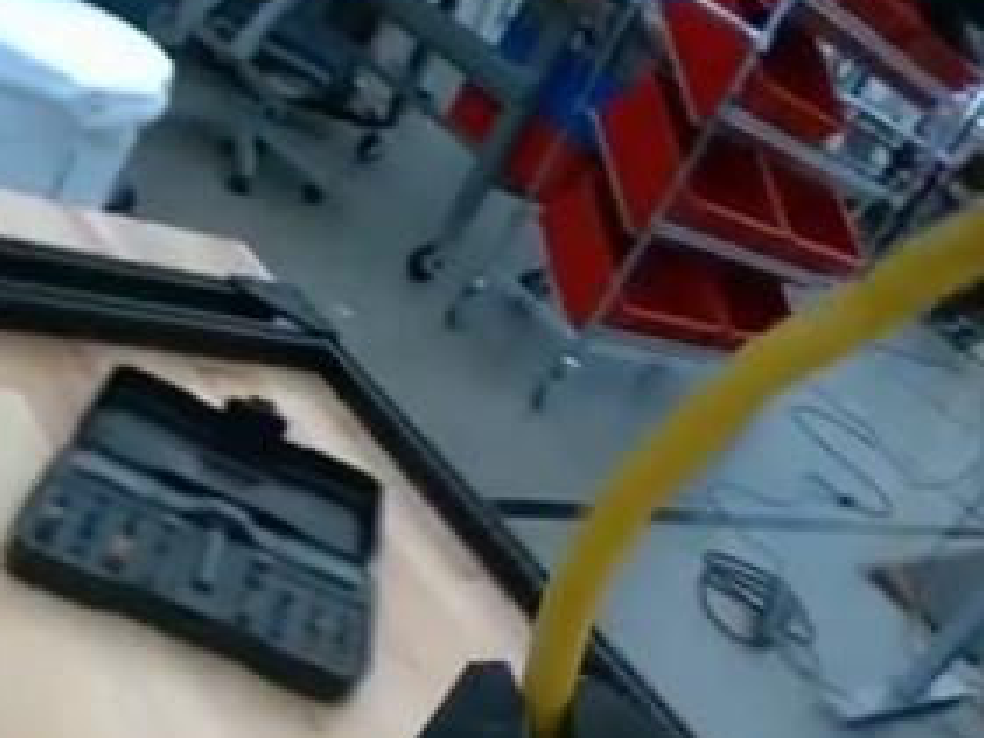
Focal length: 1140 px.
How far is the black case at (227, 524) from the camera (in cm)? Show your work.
Actual size ≈ 15.1 cm
Edge pixels: (57, 457), (370, 581)
Apparent size = sqrt((370 - 57)^2 + (581 - 457)^2) = 337 px
Distance = focal length * actual size / apparent size = 1140 * 15.1 / 337 = 51.1 cm
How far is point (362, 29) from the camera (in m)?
3.685
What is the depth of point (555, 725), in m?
0.094
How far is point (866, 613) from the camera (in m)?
3.089
